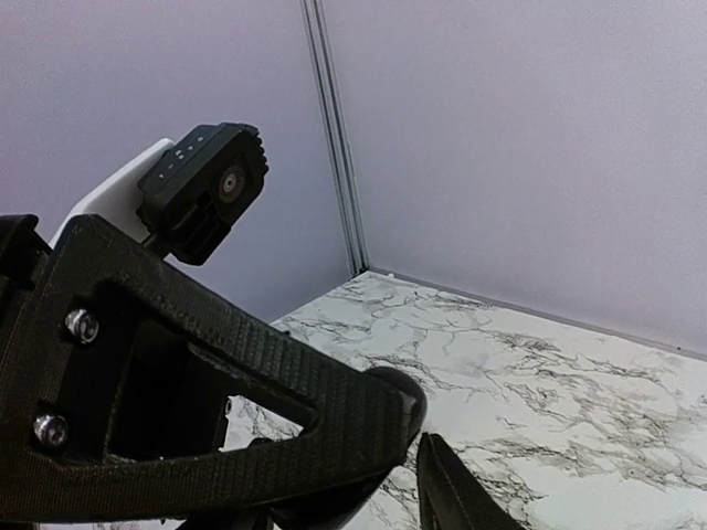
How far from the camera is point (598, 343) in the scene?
42.5 cm

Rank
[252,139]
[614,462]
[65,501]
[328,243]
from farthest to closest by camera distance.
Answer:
[328,243]
[614,462]
[252,139]
[65,501]

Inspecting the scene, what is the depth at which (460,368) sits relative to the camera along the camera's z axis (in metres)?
0.455

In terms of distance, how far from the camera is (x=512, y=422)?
35.3cm

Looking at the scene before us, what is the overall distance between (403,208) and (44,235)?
619 mm

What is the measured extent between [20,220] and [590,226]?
56.3cm

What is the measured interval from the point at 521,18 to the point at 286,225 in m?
0.550

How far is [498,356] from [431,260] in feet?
0.908

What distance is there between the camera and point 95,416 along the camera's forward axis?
5.9 cm

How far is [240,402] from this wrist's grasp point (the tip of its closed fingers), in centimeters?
41.9

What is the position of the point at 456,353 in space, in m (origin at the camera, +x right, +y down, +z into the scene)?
(0.150, 0.122, 0.483)

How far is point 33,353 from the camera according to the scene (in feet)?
0.175

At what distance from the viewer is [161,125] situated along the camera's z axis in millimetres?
540

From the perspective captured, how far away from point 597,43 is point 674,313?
0.366m

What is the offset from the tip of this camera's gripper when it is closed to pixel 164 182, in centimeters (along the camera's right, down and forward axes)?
(-6.2, -7.9, 2.4)

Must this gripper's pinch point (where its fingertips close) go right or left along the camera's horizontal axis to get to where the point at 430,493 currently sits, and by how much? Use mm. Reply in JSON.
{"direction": "right", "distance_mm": 20}

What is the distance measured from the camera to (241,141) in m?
0.133

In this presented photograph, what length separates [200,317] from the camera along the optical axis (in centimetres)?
6.7

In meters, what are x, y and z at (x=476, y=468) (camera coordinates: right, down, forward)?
(0.126, 0.196, 0.310)

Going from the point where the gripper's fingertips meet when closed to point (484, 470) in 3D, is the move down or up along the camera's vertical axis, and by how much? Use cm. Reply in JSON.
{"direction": "down", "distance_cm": 14.5}

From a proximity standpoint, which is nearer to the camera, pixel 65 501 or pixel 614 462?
pixel 65 501

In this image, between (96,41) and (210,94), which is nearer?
(96,41)

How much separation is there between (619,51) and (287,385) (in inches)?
20.21

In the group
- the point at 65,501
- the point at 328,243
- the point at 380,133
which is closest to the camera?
the point at 65,501

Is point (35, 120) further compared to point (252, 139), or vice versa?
point (35, 120)

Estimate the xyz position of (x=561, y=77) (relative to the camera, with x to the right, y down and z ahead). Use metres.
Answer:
(0.284, -0.241, 0.401)

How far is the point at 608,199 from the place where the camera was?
41.3 cm
